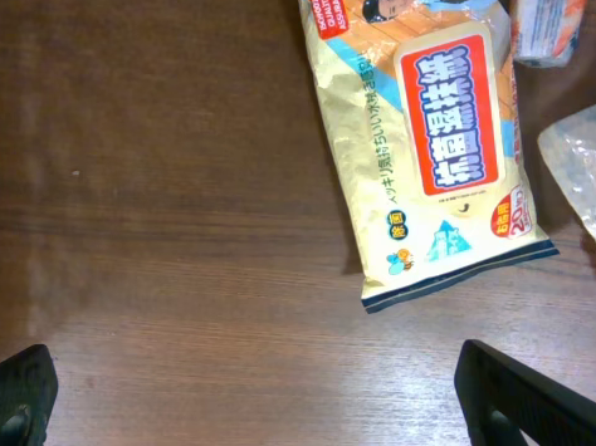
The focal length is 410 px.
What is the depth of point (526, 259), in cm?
27.0
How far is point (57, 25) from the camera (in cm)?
24.8
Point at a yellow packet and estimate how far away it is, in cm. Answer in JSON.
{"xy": [410, 54], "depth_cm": 23.3}
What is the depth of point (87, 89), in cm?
25.8
